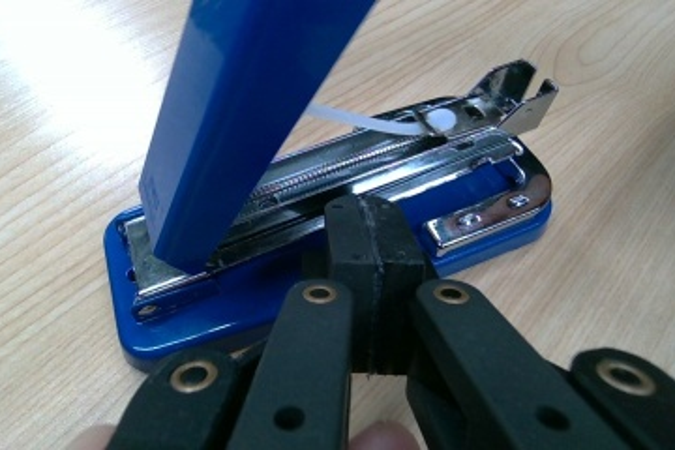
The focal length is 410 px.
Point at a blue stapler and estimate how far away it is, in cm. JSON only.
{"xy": [207, 248], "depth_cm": 9.5}
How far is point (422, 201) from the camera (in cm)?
11.8
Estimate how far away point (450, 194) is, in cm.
12.0
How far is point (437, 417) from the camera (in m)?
0.064
